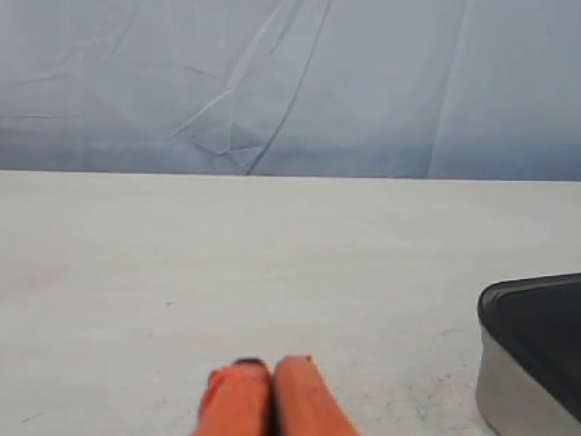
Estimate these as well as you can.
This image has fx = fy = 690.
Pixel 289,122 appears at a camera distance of 76.1 cm.
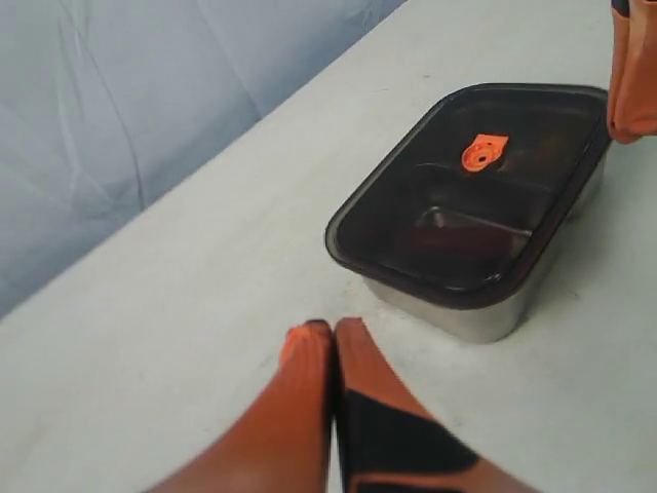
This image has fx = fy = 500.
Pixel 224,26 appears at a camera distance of 67.6 cm.
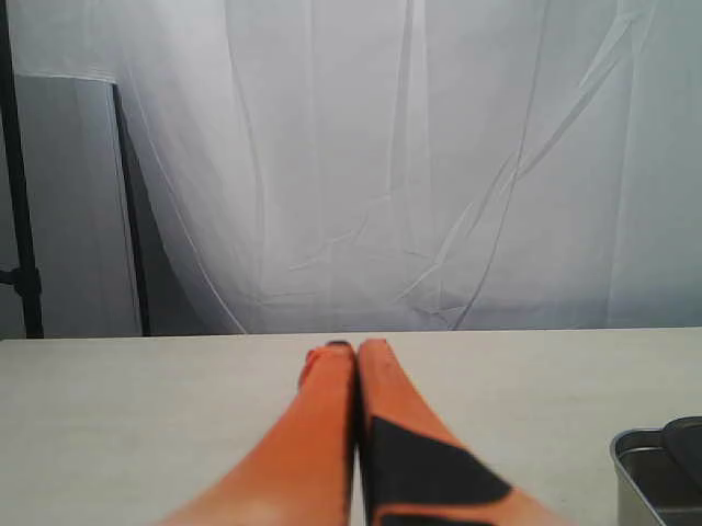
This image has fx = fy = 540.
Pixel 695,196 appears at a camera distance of 73.0 cm.
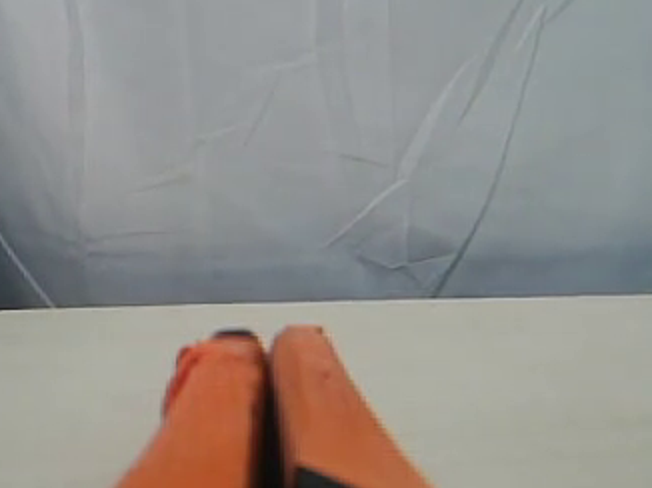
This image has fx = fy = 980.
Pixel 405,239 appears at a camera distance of 78.1 cm.
